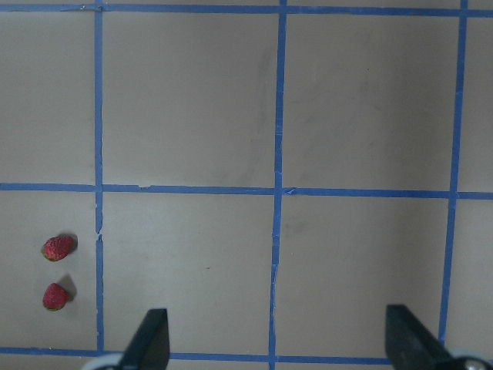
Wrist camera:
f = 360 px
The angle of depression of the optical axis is 85 deg.
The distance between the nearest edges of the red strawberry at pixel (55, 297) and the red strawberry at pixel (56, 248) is 3.3 centimeters.
